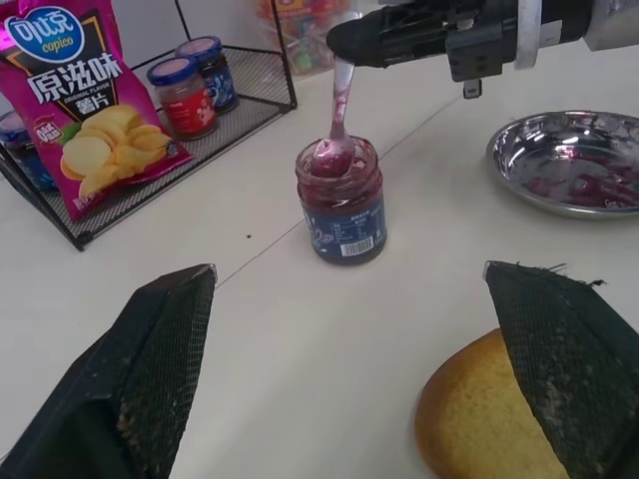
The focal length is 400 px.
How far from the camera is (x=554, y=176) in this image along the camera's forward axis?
32.1cm

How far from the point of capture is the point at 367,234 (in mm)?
278

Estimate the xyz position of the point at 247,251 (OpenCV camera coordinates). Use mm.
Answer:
(-61, 9, 330)

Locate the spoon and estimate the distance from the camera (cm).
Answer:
[335, 128], 25.8 cm

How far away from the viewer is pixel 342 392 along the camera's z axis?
0.23 metres

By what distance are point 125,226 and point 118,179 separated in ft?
0.16

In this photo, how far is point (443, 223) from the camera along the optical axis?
0.31m

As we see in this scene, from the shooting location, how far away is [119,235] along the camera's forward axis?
378 millimetres

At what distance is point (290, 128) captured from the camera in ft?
1.57

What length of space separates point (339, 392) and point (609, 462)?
0.18 metres

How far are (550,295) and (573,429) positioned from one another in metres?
0.02

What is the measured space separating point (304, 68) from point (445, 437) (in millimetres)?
530

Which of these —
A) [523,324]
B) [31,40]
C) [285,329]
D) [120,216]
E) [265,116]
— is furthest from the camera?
[265,116]

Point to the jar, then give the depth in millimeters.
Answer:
[341,202], 256 millimeters

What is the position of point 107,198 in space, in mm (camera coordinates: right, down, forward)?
(-222, -45, 410)

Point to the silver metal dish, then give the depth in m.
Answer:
(571, 162), 0.328 m

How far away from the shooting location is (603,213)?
26.5 cm

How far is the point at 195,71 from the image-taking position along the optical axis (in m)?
0.46

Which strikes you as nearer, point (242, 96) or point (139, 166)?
point (139, 166)

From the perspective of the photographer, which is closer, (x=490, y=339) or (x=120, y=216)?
(x=490, y=339)
